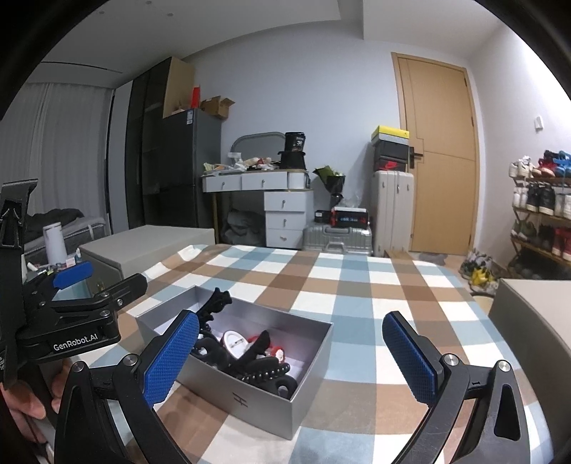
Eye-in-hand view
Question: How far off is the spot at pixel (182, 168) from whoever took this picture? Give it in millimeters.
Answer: 1801 millimeters

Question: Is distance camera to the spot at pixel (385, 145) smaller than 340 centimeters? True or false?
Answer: True

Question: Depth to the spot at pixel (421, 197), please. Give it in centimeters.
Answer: 181.9 centimeters

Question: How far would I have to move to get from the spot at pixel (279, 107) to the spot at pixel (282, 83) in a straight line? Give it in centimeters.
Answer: 29.9 centimeters

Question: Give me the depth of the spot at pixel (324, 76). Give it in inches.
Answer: 66.7 inches

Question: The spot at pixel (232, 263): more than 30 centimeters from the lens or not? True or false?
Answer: True

